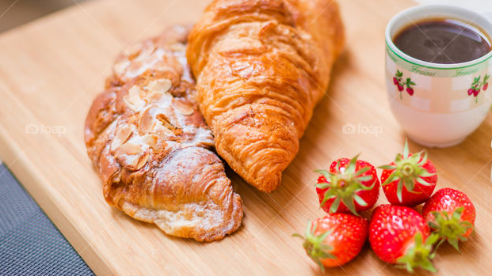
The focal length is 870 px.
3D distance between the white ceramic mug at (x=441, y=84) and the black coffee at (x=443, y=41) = 3.3cm.
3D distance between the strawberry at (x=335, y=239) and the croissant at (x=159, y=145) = 11.9cm.
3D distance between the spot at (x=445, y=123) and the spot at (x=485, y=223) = 6.5cm.
